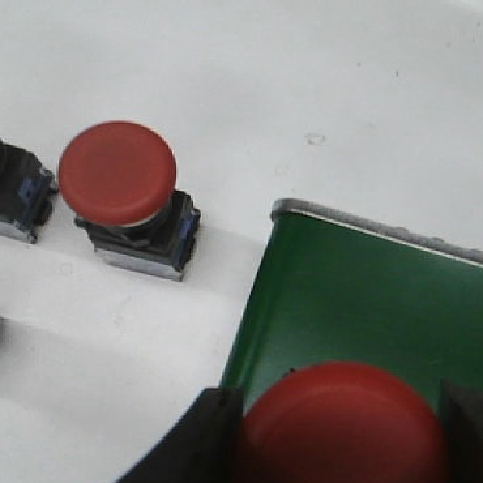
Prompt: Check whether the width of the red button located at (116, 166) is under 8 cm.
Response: yes

